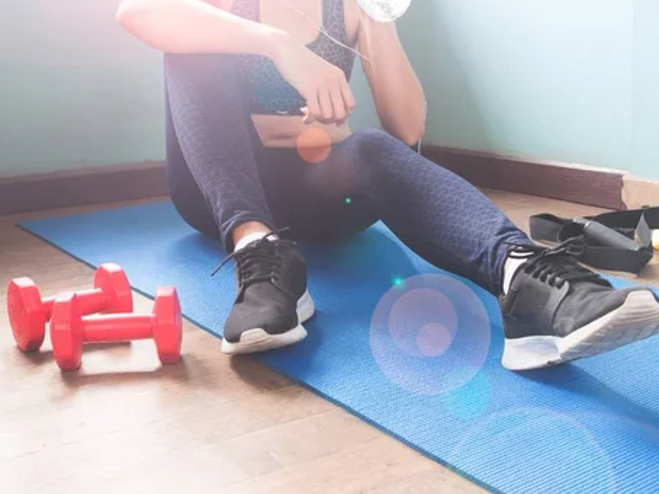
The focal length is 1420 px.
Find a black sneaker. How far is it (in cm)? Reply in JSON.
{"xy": [569, 310], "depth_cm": 181.0}
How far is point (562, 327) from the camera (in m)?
1.819
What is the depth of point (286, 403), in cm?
182.7
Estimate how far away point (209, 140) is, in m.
2.166
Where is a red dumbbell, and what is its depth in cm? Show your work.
Location: (115, 329)
Opposite edges: (51, 333), (182, 323)
Size in pixels = sqrt((182 - 51)**2 + (333 - 323)**2) = 131 px
Physical size ~ 18.0 cm
Depth = focal length * physical size / size in pixels = 1420 * 18.0 / 131 = 195.1 cm
